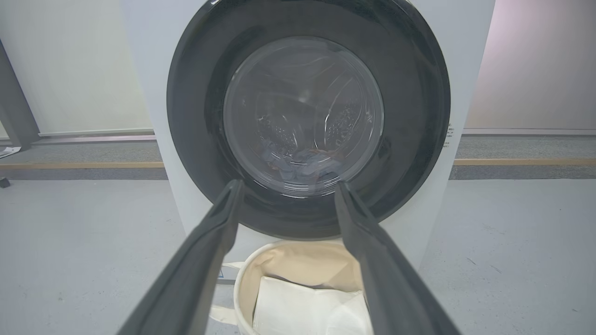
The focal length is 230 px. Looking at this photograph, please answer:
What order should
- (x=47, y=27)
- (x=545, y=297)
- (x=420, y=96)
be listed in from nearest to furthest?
(x=420, y=96) → (x=545, y=297) → (x=47, y=27)

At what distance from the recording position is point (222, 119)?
452mm

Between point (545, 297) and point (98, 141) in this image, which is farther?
point (98, 141)

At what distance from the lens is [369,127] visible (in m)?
0.419

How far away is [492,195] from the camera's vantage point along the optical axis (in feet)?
3.207

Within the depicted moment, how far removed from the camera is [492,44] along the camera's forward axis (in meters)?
1.135

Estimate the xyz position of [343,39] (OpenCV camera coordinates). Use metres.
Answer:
(0.072, -0.189, 0.350)

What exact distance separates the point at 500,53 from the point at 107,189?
2273mm

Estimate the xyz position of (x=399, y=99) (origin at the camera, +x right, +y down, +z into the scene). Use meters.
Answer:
(0.167, -0.102, 0.370)

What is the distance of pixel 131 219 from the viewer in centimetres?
100.9

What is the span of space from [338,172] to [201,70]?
32.4 centimetres

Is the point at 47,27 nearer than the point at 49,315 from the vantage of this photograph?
No

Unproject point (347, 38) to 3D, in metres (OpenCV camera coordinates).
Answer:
(0.078, -0.189, 0.349)

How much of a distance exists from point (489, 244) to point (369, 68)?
78.3 centimetres

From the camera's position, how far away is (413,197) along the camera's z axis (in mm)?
483

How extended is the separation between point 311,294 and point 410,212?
310 millimetres

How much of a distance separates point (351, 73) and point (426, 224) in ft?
1.235

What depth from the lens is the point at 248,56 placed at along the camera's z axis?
38.7 cm

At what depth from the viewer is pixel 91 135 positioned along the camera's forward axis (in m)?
1.463

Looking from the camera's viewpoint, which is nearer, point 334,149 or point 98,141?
point 334,149

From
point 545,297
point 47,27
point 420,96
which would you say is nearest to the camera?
point 420,96

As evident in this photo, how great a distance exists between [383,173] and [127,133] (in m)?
1.623

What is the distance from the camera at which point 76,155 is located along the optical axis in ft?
4.628
